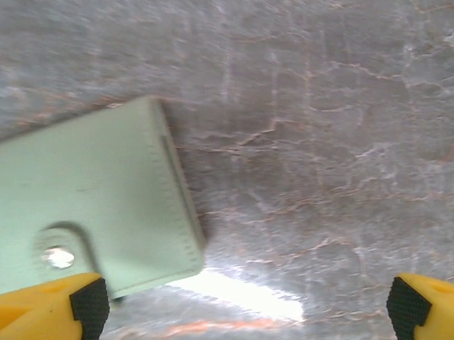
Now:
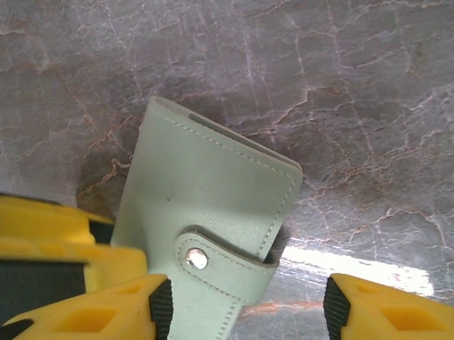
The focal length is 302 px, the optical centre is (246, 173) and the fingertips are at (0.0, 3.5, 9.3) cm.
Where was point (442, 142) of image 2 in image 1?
[374, 187]
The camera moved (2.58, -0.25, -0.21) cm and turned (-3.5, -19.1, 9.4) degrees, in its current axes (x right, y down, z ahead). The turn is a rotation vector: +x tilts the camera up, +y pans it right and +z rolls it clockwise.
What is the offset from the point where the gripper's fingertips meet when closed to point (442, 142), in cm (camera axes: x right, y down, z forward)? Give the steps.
In image 1: (374, 187)
Lens distortion: small
Without the rotation = (374, 187) rotated by (3.5, 19.1, -9.4) degrees = (517, 134)
Shift in x = 517 − 442 = 75 px
Pixels from centre = 517 − 246 = 271 px
Depth = (focal length × move right − pixels from centre × move ahead) / shift = (302 × 2.58 − 271 × (-0.21)) / 75 = (779.16 − (-56.91)) / 75 = 836.07 / 75 = 11.1 cm
Right of the camera = (x − centre x) × depth / focal length = (442 − 246) × 11.1 / 302 = 7.2 cm
Down from the camera = (y − centre y) × depth / focal length = (142 − 173) × 11.1 / 302 = -1.1 cm
Offset = (right, down, depth) − fingertips = (7.2, -1.1, 11.1) − (0.0, 3.5, 9.3) = (7.2, -4.6, 1.8) cm
Between the fingers? no
